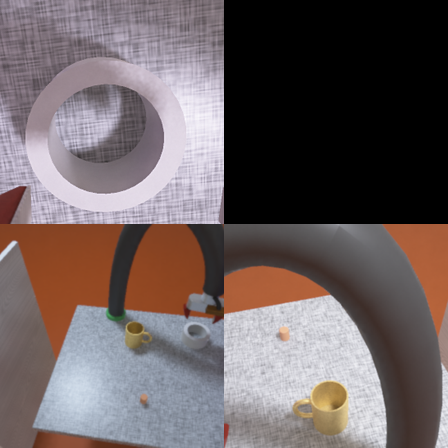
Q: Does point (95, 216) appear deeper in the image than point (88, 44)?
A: Yes
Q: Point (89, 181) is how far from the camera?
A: 19 centimetres
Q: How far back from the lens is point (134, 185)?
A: 18 centimetres
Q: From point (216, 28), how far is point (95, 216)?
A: 19 centimetres
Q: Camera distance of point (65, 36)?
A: 19 centimetres
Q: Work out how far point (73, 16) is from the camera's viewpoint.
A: 19 centimetres
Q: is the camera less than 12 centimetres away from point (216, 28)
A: No
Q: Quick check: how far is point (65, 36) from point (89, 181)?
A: 11 centimetres
